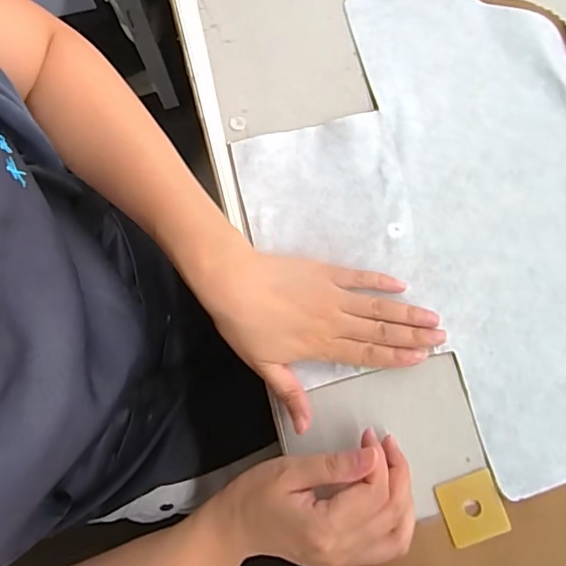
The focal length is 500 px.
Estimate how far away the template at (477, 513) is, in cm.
36.2
